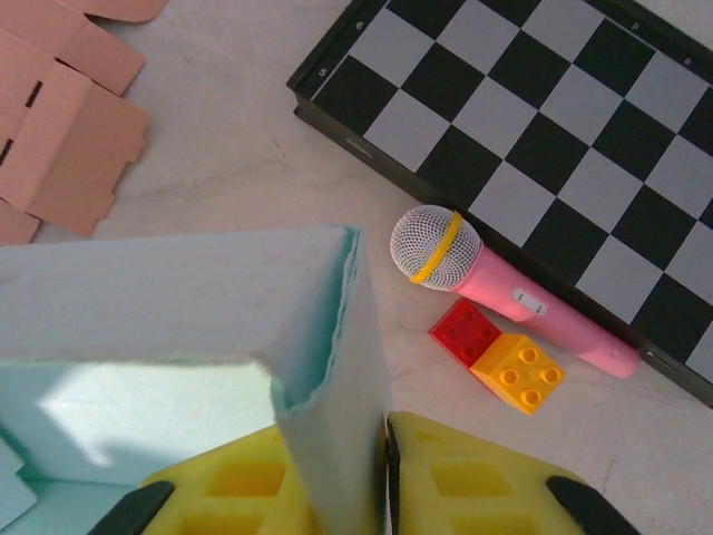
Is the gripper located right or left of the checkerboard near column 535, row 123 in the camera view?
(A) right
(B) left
(B) left
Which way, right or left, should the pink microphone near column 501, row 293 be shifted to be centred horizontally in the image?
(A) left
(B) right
(A) left
